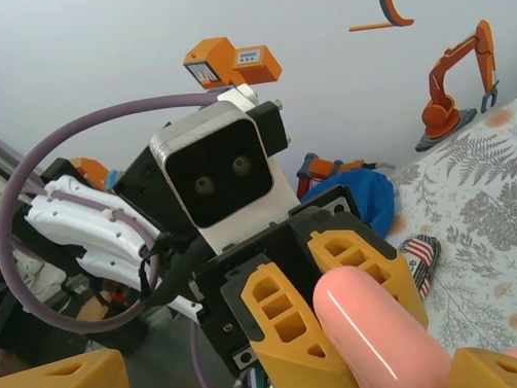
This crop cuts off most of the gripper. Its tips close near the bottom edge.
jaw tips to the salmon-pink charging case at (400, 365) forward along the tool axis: 0.3 in
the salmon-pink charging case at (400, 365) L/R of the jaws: Right
